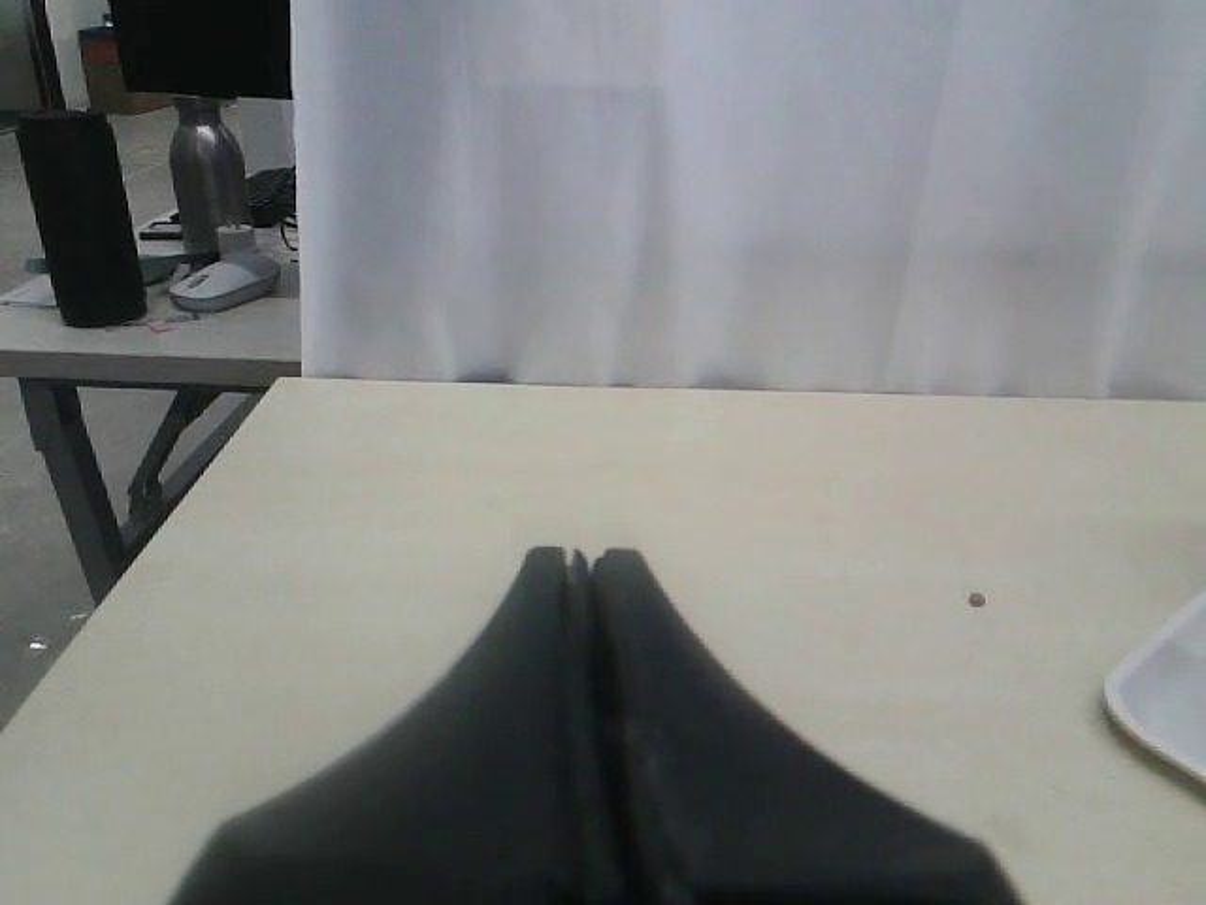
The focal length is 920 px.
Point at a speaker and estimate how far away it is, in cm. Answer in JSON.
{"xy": [68, 149], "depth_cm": 80.3}
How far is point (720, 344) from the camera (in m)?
0.691
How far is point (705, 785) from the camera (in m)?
0.063
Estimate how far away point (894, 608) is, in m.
0.476
